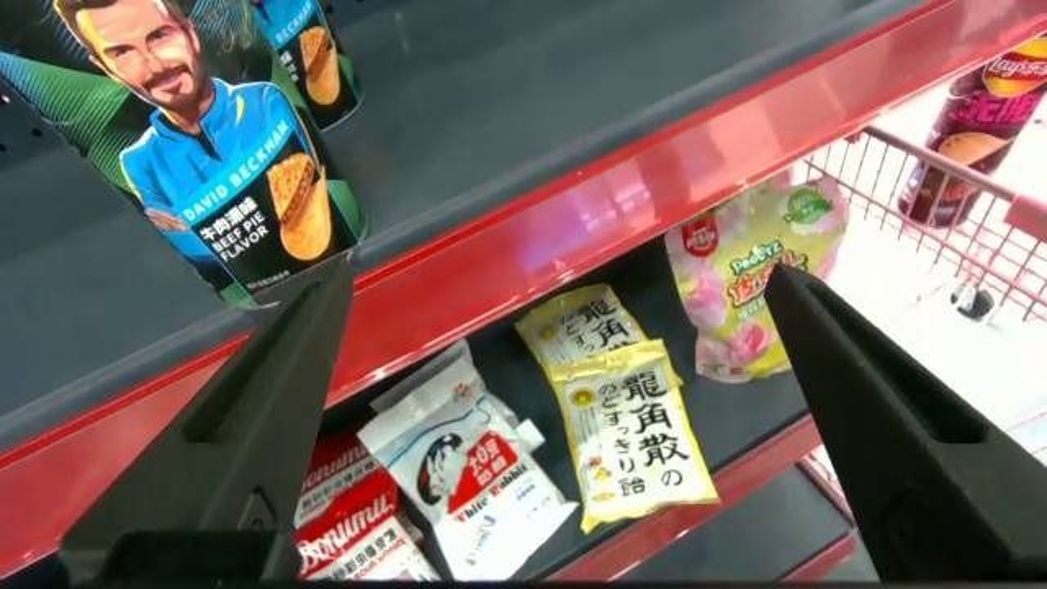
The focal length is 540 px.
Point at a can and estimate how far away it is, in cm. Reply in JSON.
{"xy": [154, 79], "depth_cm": 14.5}
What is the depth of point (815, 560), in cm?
81.7
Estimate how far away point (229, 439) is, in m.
0.080
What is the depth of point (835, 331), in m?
0.105
